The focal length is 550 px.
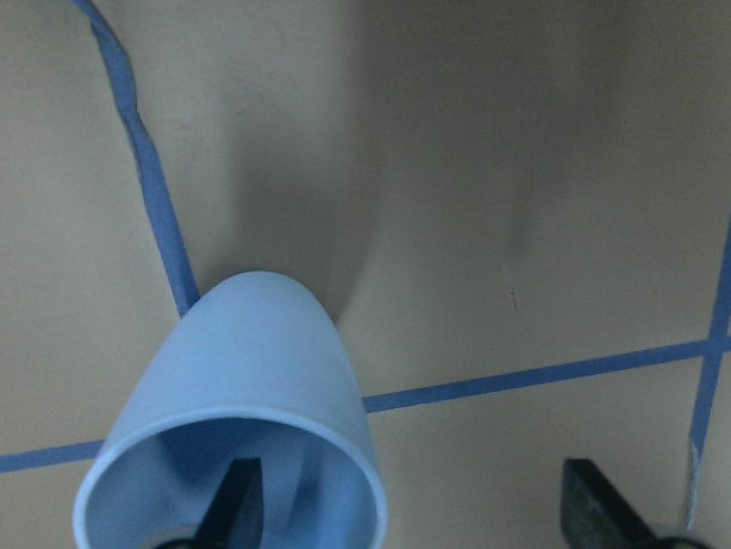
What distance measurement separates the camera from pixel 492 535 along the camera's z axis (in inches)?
12.35

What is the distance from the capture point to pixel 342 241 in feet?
0.746

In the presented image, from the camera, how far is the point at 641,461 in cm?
30.1

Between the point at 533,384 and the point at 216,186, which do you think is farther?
the point at 533,384

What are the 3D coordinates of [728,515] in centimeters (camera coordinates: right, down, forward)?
(21.8, 14.5, 32.9)

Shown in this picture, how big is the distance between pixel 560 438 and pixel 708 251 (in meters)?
0.117

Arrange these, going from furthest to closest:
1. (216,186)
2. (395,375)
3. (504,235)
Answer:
(395,375)
(504,235)
(216,186)

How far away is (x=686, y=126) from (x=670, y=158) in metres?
0.013

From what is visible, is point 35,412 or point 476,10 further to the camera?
point 35,412

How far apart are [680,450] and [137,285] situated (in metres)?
0.291

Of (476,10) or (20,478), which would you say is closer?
(476,10)

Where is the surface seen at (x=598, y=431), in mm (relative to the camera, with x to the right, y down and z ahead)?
(122, 82, 288)

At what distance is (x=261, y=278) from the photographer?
221 millimetres

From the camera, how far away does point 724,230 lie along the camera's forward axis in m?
0.245

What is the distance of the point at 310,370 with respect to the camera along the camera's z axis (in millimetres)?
159

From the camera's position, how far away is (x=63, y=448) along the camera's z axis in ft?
0.840

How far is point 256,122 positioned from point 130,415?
114mm

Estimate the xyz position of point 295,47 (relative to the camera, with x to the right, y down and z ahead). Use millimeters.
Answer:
(-24, -80, 195)

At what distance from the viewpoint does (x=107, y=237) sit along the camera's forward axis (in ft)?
0.710

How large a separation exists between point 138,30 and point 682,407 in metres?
0.304

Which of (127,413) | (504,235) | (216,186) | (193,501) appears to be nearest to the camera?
(127,413)

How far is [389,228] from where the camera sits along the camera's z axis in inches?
8.96
